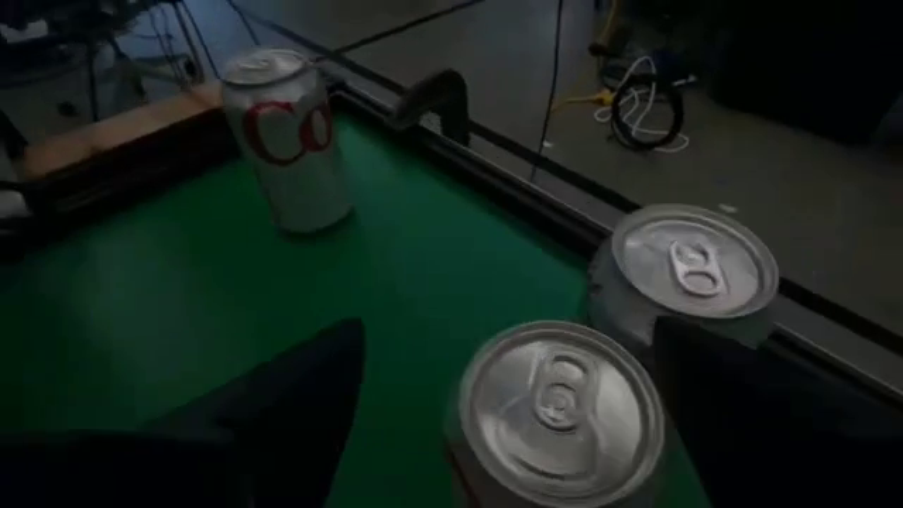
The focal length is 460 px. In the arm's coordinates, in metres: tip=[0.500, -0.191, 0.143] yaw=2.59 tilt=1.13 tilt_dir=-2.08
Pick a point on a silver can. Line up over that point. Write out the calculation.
Silver can: at (563, 414)
Spot straight below the gripper: (500, 389)
Error right in the picture ≈ 0.016 m
Error up in the picture ≈ -0.008 m
Picture right, in the arm's axes = (cos(yaw), sin(yaw)) = (cos(2.59), sin(2.59)) = (-0.852, 0.524)
Picture up, in the arm's axes = (-sin(yaw), cos(yaw)) = (-0.524, -0.852)
Move = error right * picture right + error up * picture up = 0.016 * (-0.852, 0.524) + (-0.008) * (-0.524, -0.852) = (-0.009, 0.015) m
New position = tip + move = (0.500, -0.191) + (-0.009, 0.015) = (0.491, -0.176) m
Length of the move = sqrt((-0.009)^2 + 0.015^2) = 0.017 m
Lined up before moving (within 0.02 m)? 0.017 < 0.02, so yes
